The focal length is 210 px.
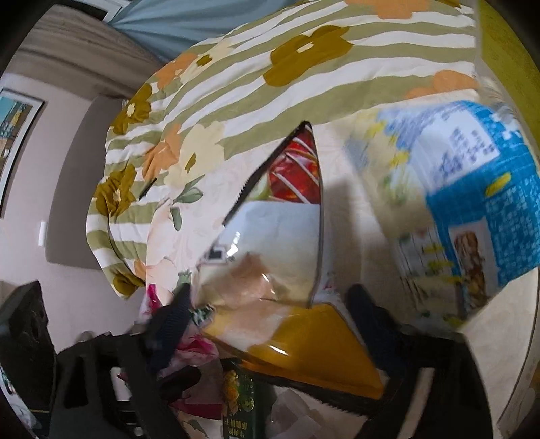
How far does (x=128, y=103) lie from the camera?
29.41 inches

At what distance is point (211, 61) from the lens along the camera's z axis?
0.56 m

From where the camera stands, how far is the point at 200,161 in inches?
20.73

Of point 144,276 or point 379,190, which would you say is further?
point 144,276

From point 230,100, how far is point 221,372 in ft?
2.01

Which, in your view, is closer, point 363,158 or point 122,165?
point 363,158

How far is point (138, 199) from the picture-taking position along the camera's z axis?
26.35 inches

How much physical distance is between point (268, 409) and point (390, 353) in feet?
0.35

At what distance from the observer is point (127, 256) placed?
0.65 metres

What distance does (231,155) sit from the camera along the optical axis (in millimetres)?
463

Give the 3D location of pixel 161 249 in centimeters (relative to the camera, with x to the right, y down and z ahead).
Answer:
(-13.4, 2.3, 23.0)

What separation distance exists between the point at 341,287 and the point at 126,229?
0.78 m

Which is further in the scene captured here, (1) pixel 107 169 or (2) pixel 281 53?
(1) pixel 107 169

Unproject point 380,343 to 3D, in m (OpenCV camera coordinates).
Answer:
(0.045, 0.046, 0.068)

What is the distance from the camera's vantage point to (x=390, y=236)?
0.356 feet

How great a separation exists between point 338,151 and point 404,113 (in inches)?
2.58

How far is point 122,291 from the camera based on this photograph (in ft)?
2.09
